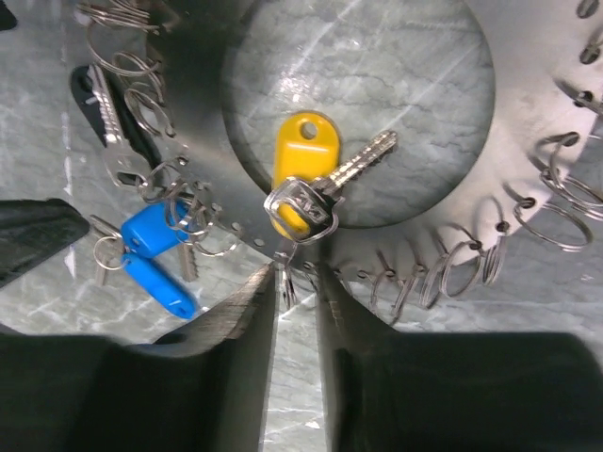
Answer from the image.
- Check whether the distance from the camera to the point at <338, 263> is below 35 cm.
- yes
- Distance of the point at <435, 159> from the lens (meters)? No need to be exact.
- Somewhere near 0.12 m.
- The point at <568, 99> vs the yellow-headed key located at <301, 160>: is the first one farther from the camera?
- no
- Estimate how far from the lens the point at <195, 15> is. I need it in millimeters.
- Estimated at 115 mm.
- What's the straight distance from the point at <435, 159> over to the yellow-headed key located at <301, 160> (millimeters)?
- That's roughly 45 mm.
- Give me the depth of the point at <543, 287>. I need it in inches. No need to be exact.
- It's roughly 5 in from the lens.
